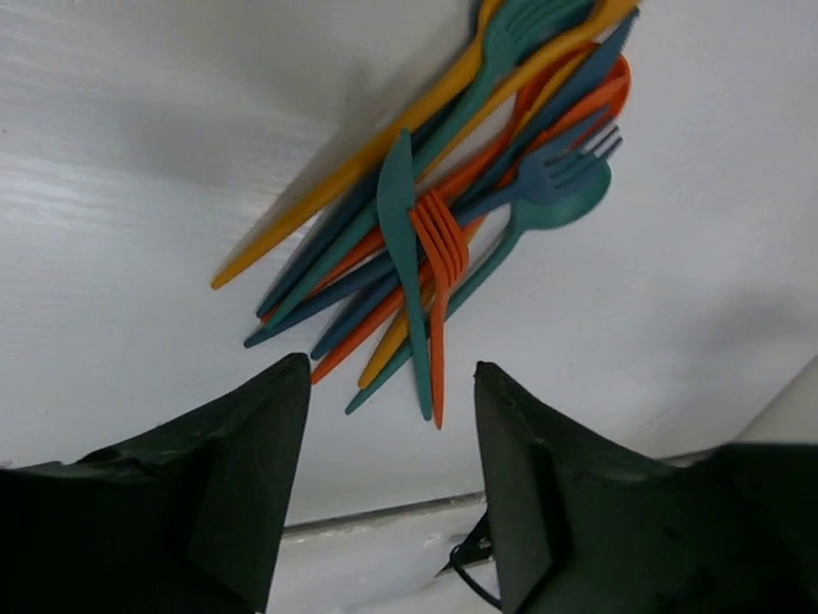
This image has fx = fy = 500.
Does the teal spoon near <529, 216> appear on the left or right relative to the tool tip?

right

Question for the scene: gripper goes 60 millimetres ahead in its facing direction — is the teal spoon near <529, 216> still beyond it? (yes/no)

Yes.

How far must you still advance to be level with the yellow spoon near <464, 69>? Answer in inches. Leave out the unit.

3.5

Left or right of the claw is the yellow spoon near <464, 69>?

right

